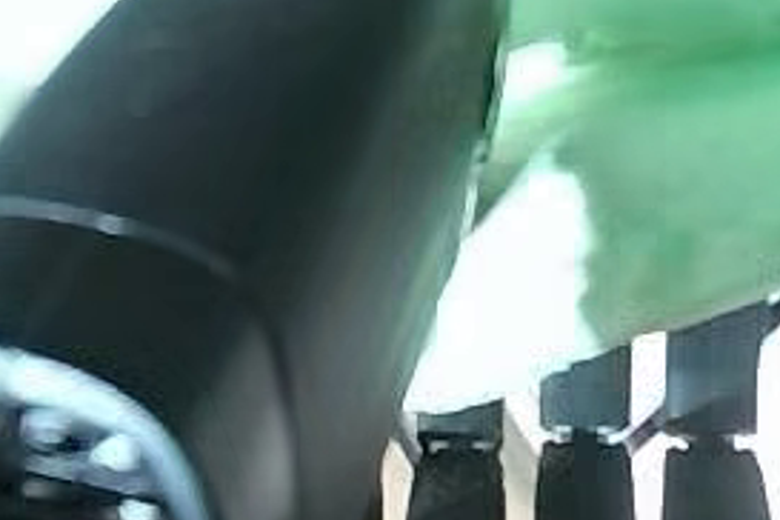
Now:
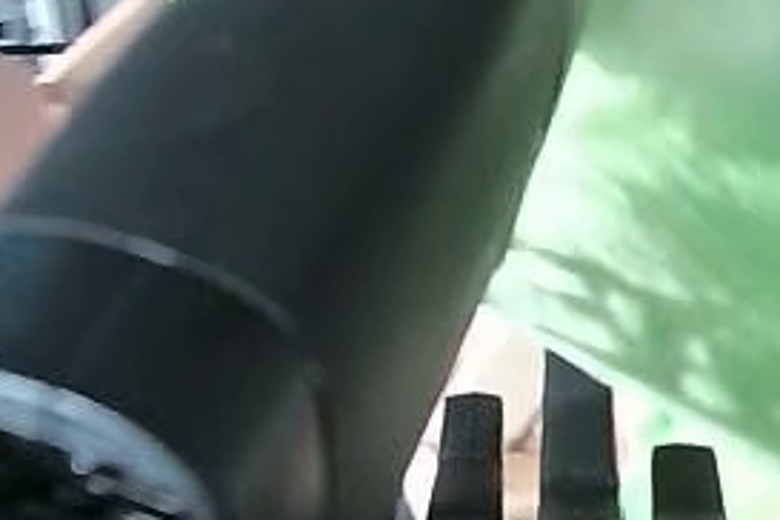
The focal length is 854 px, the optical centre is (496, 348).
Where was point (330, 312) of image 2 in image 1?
on the gripper
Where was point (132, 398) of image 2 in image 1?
on the gripper
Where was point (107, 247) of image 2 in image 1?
on the gripper
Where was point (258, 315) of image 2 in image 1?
on the gripper
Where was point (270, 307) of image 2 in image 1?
on the gripper
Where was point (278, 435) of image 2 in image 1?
on the gripper
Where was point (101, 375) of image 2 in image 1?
on the gripper
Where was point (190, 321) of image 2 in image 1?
on the gripper
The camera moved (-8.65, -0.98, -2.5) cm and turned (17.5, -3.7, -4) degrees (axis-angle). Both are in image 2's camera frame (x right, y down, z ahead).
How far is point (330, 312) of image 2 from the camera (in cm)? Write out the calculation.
Match in image 1: it moves with the camera, so can't triangulate
Estimated depth ≈ 6.1 cm
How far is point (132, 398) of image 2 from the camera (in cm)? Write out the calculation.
Match in image 1: it moves with the camera, so can't triangulate
Estimated depth ≈ 5.2 cm
